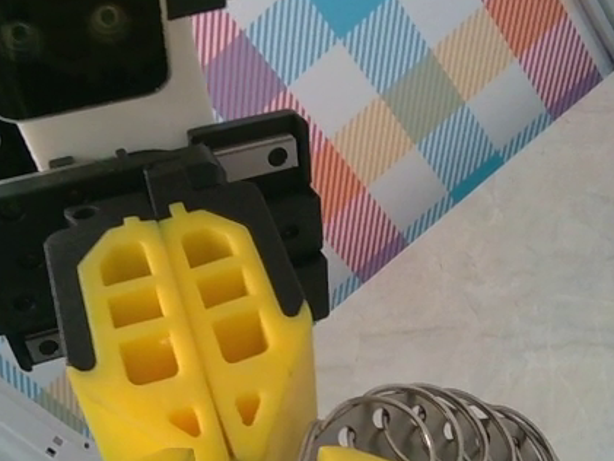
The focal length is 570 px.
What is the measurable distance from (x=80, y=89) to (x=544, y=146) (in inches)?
27.92

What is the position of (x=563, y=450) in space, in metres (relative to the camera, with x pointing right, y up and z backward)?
(0.181, -0.156, -0.418)

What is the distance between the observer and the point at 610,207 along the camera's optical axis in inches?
22.97

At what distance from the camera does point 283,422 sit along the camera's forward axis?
4.19 inches

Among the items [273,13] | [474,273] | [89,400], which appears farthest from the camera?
[273,13]

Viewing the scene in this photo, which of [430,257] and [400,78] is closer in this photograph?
[430,257]

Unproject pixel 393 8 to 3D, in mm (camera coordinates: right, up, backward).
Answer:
(106, 278, -747)

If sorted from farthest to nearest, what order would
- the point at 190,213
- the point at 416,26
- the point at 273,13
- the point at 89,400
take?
1. the point at 416,26
2. the point at 273,13
3. the point at 190,213
4. the point at 89,400

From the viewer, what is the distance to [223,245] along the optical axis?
0.424 ft

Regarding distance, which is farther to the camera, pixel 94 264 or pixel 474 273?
pixel 474 273

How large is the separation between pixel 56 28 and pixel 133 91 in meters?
0.023

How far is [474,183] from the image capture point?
0.844 m

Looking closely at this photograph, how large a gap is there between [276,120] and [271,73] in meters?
0.585

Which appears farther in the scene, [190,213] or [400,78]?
[400,78]

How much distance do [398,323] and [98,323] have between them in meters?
0.566

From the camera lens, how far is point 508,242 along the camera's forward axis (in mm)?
642

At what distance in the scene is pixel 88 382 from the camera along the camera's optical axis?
10.3 centimetres

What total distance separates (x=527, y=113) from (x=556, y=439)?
530 mm

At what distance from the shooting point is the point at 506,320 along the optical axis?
55.3 centimetres

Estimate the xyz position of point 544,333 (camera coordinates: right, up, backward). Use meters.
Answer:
(0.203, -0.089, -0.512)

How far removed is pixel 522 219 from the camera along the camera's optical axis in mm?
655

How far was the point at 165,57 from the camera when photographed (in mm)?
129

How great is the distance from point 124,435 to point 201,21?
0.661 metres
